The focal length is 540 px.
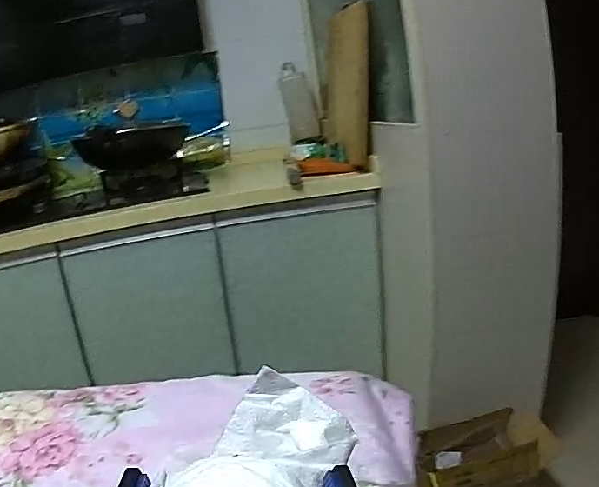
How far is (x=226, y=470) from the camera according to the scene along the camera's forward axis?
102 mm

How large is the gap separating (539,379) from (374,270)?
478 mm

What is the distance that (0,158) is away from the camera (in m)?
1.245

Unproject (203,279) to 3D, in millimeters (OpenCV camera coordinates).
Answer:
(-217, 81, 1208)

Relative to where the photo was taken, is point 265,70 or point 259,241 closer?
point 259,241

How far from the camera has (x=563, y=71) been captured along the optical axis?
6.297 feet

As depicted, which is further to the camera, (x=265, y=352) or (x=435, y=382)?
(x=265, y=352)

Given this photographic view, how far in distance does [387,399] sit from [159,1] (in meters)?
1.348

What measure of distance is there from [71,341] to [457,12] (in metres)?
1.098

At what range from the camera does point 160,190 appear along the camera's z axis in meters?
1.312

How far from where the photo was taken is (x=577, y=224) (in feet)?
6.849

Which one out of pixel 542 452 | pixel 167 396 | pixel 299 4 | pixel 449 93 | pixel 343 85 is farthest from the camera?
pixel 299 4

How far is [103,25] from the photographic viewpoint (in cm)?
141.4

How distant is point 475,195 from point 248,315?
0.590 m

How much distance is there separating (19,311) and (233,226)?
541mm

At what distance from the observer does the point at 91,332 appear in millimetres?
1176

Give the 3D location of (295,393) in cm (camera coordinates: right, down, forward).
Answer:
(-0.1, 3.9, 13.6)

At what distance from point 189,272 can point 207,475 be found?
3.676 ft

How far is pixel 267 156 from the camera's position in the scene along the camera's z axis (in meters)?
1.684

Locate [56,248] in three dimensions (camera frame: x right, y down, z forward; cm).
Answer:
(-54.4, -0.5, 112.4)

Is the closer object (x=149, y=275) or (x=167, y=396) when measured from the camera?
(x=167, y=396)

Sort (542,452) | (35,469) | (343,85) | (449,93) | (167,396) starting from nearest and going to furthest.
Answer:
1. (35,469)
2. (167,396)
3. (449,93)
4. (542,452)
5. (343,85)

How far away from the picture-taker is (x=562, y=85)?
193.1cm
